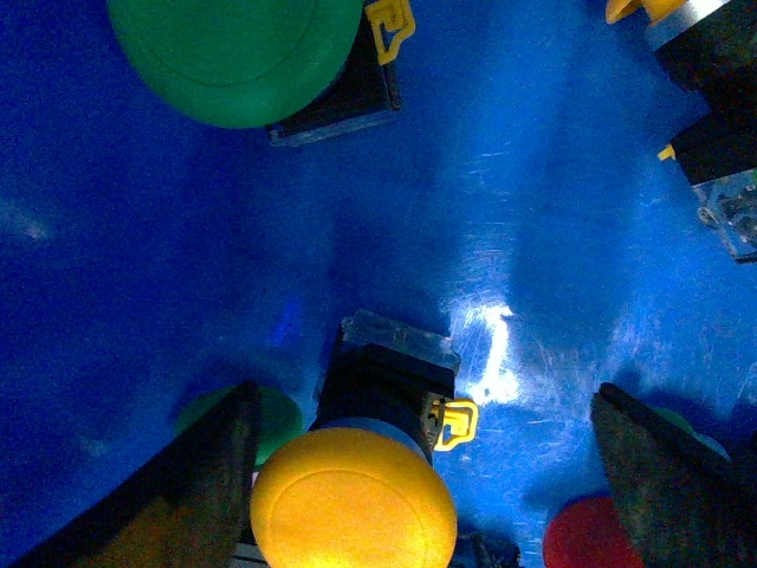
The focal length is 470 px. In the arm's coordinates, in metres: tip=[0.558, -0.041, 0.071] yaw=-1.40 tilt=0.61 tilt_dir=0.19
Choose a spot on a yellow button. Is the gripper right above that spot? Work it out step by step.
Yellow button: at (354, 502)
Spot straight below the gripper: (414, 382)
Error right in the picture ≈ -0.012 m
Error up in the picture ≈ -0.016 m
Picture right, in the arm's axes = (cos(yaw), sin(yaw)) = (cos(-1.40), sin(-1.40)) = (0.170, -0.985)
Picture up, in the arm's axes = (-sin(yaw), cos(yaw)) = (0.985, 0.170)
Move = error right · picture right + error up · picture up = -0.012 · (0.170, -0.985) + (-0.016) · (0.985, 0.170) = (-0.018, 0.009) m
Goal = tip + move = (0.558, -0.041) + (-0.018, 0.009) = (0.540, -0.032) m
Length of the move = √((-0.018)² + 0.009²) = 0.02012 m
Lined up (within 0.02 m)? 0.02012 ≥ 0.02, so no
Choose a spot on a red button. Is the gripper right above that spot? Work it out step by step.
Red button: at (586, 539)
Spot straight below the gripper: (414, 382)
Error right in the picture ≈ 0.056 m
Error up in the picture ≈ -0.049 m
Picture right, in the arm's axes = (cos(yaw), sin(yaw)) = (cos(-1.40), sin(-1.40)) = (0.170, -0.985)
Picture up, in the arm's axes = (-sin(yaw), cos(yaw)) = (0.985, 0.170)
Move = error right · picture right + error up · picture up = 0.056 · (0.170, -0.985) + (-0.049) · (0.985, 0.170) = (-0.039, -0.063) m
Goal = tip + move = (0.558, -0.041) + (-0.039, -0.063) = (0.519, -0.104) m
Length of the move = √((-0.039)² + (-0.063)²) = 0.074 m
Lined up (within 0.02 m)? 0.074 ≥ 0.02, so no
